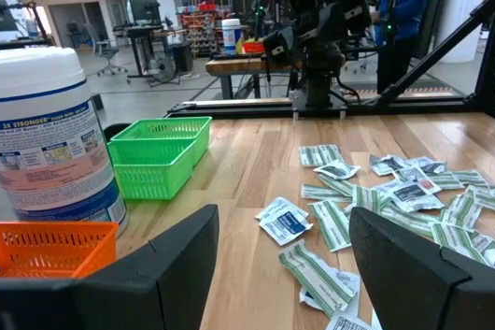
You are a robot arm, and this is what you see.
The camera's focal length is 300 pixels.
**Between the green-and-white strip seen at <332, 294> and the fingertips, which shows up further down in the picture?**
the green-and-white strip seen at <332, 294>

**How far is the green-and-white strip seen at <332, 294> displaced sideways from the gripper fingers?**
52 millimetres to the right

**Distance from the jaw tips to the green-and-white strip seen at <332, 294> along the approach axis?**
~123 millimetres

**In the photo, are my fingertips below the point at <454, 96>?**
yes

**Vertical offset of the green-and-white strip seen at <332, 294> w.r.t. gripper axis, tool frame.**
144 millimetres down

